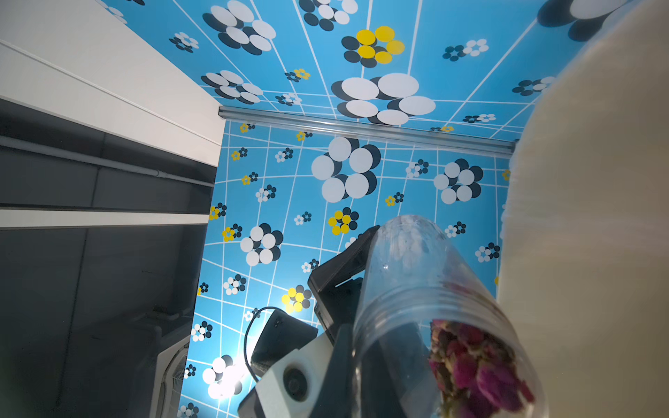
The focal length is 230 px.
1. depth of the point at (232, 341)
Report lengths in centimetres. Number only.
82.2
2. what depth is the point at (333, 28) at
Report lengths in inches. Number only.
15.3
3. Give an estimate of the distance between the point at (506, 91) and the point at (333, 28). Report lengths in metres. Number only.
0.349
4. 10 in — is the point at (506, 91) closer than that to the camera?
No.
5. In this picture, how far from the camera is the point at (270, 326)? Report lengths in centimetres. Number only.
26.2
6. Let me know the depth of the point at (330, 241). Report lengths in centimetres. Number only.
76.1
